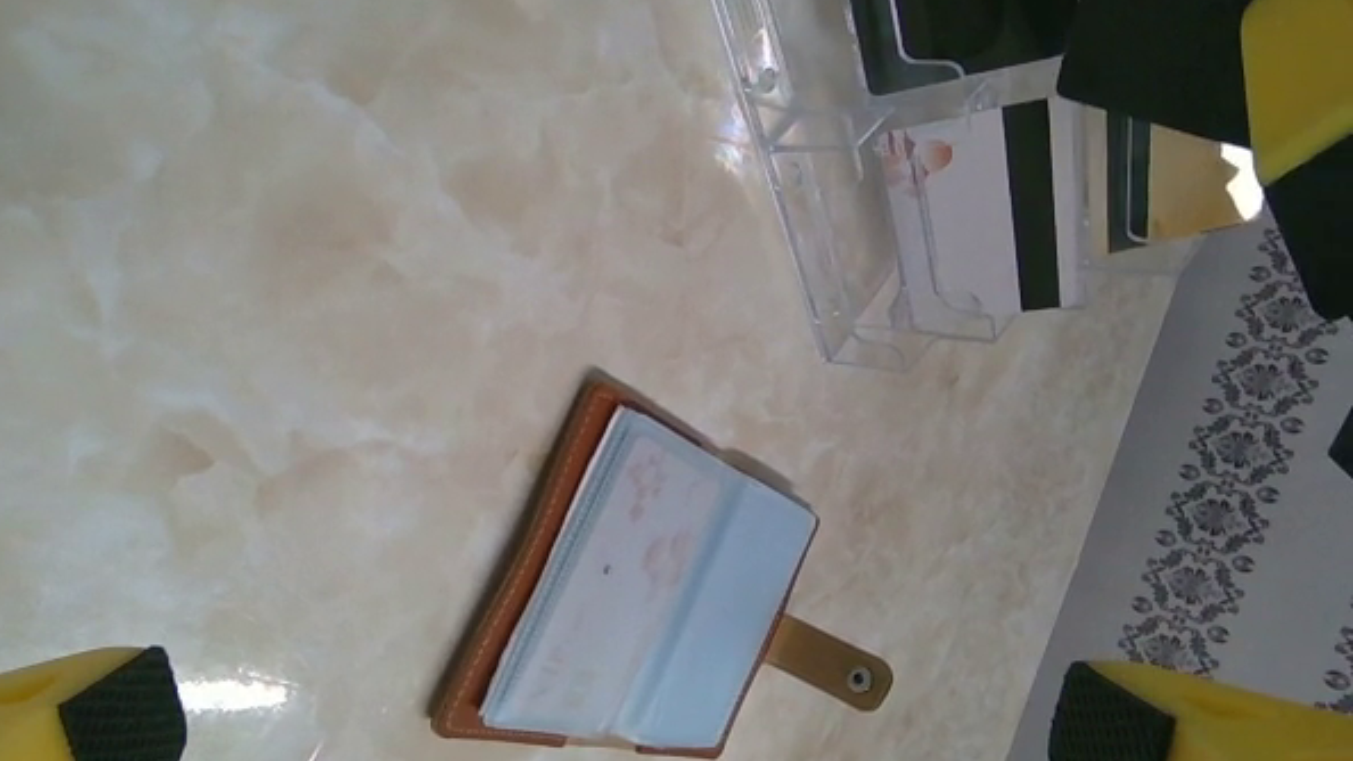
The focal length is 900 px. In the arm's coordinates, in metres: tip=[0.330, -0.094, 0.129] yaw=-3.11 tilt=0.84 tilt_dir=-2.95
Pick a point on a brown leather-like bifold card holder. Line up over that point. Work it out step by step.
Brown leather-like bifold card holder: pixel (818, 659)
Going straight down, the gripper lands at: (163, 415)
Offset right in the picture ~ 0.217 m
Offset up in the picture ~ -0.162 m
Picture right, in the arm's axes = (cos(yaw), sin(yaw)) = (cos(-3.11), sin(-3.11)) = (-1.000, -0.032)
Picture up, in the arm's axes = (-sin(yaw), cos(yaw)) = (0.032, -1.000)
Move = offset right * picture right + offset up * picture up = 0.217 * (-1.000, -0.032) + (-0.162) * (0.032, -1.000) = (-0.222, 0.155) m
New position = tip + move = (0.330, -0.094) + (-0.222, 0.155) = (0.108, 0.061) m
Distance to move = sqrt((-0.222)**2 + 0.155**2) = 0.271 m
Lined up before the move (within 0.02 m)? 0.271 >= 0.02, so no
